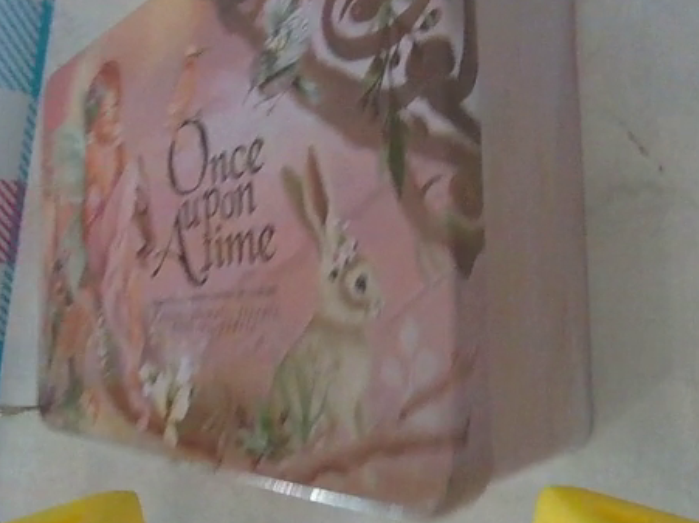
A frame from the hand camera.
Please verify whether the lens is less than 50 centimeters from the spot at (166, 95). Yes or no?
yes

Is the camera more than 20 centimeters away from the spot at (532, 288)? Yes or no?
no

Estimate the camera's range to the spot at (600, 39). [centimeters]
20.7 centimeters

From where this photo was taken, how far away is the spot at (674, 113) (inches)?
7.5 inches

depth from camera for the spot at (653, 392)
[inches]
7.4 inches

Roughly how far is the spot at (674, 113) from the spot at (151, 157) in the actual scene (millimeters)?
182 millimeters

